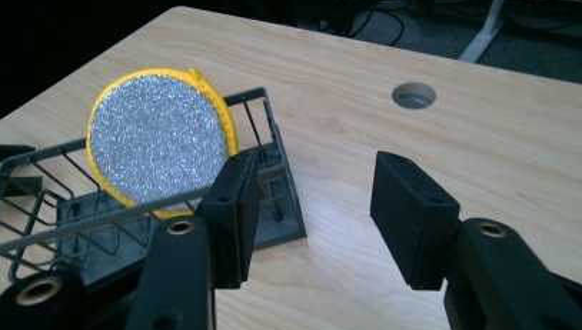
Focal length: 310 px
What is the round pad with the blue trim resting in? A dark rack, but the trim is yellow.
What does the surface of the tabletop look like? It has a light wood grain pattern.
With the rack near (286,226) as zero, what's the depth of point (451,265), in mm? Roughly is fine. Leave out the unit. -201
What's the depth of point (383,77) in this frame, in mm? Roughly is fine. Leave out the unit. 401
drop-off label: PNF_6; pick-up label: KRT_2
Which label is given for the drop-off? The drop-off label is PNF_6.
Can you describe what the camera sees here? A dark wire rack sits on a light wooden table, holding a round silvery pad with a yellow edge. Two black gripper fingers reach in from the bottom of the view. Further back there is a round hole in the tabletop, with cables and a table leg on the floor beyond.
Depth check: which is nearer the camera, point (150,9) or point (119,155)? point (119,155)
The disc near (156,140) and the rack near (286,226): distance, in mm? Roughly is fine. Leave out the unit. 128
